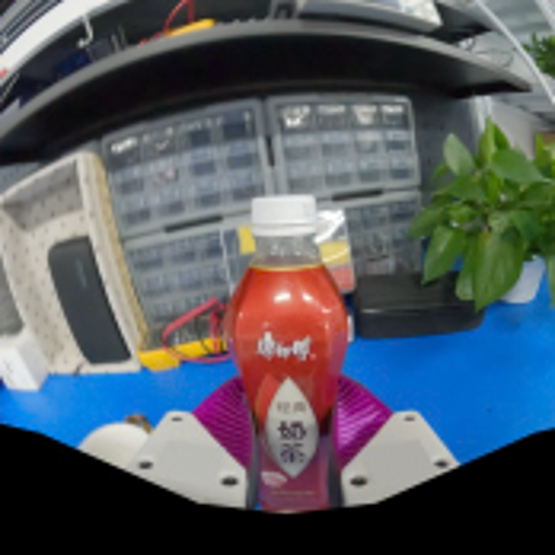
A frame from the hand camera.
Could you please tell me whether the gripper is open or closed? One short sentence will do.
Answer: The gripper appears to be closed around a bottle.
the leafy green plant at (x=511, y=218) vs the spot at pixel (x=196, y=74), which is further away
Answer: The spot at pixel (x=196, y=74) is farther.
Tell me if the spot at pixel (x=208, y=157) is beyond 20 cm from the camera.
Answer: Yep.
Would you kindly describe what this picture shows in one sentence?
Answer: A gripper with purple ridged fingers holds a red-labelled drink bottle with a white cap above a blue table, with clear storage drawers, a pale bin and a leafy green plant behind it.
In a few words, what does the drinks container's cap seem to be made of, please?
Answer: White plastic
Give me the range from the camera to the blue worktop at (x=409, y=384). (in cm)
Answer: It's 29.6 cm away.
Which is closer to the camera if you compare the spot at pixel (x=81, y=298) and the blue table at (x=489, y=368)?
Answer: The blue table at (x=489, y=368) is closer to the camera.
